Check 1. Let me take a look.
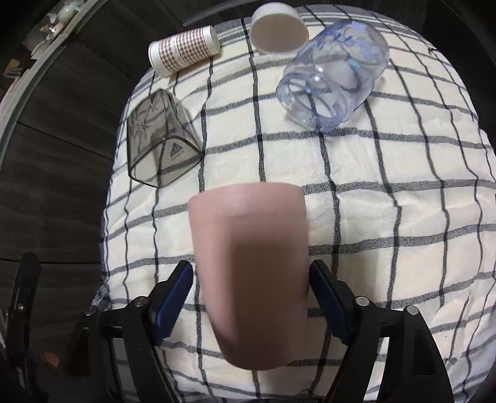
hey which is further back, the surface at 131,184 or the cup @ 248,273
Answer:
The more distant is the surface at 131,184.
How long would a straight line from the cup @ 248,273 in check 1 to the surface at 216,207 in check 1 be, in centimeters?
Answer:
Around 3.3 cm, point to point.
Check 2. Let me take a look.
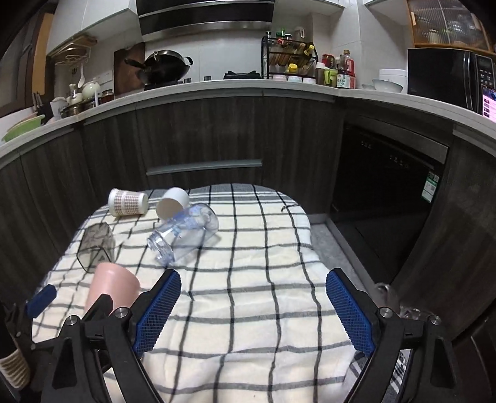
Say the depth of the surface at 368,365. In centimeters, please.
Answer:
It's roughly 3.8 cm from the lens.
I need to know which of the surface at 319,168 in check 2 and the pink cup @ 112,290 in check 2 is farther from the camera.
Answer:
It would be the surface at 319,168 in check 2.
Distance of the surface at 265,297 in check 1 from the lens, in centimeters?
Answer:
8.5 cm or so.
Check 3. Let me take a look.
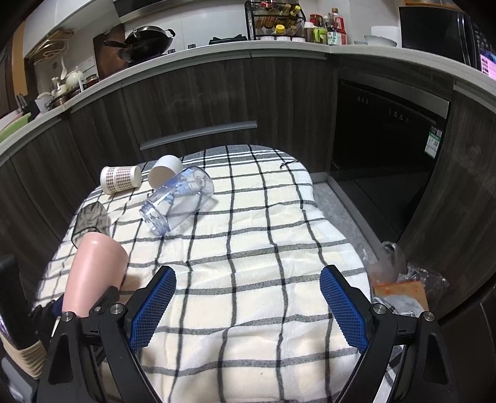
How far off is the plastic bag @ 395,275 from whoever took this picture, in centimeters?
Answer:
Approximately 50.1 cm.
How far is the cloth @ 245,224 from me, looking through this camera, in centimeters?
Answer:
It's about 30.3 cm away.
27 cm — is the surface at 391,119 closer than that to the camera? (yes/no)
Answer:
No
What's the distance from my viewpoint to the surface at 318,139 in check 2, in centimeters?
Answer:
Maybe 92.6 cm.
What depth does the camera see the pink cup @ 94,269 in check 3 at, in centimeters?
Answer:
Somewhere near 15.2 cm.
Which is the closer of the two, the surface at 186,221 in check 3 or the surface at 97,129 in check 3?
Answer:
The surface at 186,221 in check 3 sits closer.
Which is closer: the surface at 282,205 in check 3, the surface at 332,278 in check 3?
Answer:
The surface at 332,278 in check 3 is closer.
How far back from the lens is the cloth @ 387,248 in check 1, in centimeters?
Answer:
Maybe 12.0 cm.
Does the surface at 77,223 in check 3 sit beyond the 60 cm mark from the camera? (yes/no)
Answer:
No
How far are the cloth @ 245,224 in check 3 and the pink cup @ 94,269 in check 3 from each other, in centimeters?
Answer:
Estimated: 22.1 cm.
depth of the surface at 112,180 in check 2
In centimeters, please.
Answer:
The depth is 91.2 cm.
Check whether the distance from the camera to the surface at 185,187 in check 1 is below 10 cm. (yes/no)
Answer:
No
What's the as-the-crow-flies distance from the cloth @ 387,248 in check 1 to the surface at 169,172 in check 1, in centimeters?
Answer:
I get 22.3 cm.
